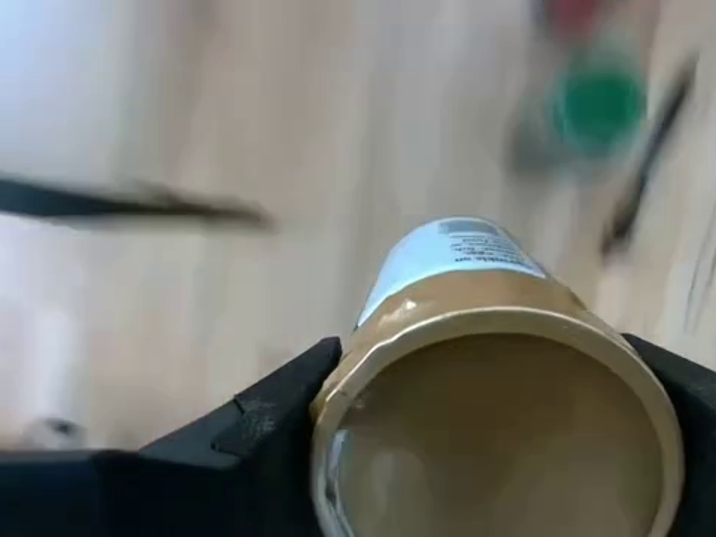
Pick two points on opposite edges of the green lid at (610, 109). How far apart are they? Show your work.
True size ≈ 3.9 cm
Endpoints: (552, 109), (643, 109)
Size in the image = 643 - 552 = 91 px
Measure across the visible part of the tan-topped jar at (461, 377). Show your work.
True size ≈ 5.1 cm
Endpoints: (330, 377), (654, 377)
Size in the image = 654 - 330 = 324 px
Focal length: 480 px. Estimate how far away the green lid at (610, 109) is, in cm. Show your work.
Distance from the camera = focal length * true size / size in the image = 480 * 3.9 / 91 = 20.6 cm
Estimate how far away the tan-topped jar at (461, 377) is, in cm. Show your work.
Distance from the camera = focal length * true size / size in the image = 480 * 5.1 / 324 = 7.6 cm
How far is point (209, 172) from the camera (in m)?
0.31
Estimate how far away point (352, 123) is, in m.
0.31
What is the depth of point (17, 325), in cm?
32.3
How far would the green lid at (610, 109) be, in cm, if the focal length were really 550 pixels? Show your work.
Distance from the camera = focal length * true size / size in the image = 550 * 3.9 / 91 = 23.6 cm
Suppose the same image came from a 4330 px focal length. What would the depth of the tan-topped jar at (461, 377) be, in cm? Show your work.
Distance from the camera = focal length * true size / size in the image = 4330 * 5.1 / 324 = 68.2 cm
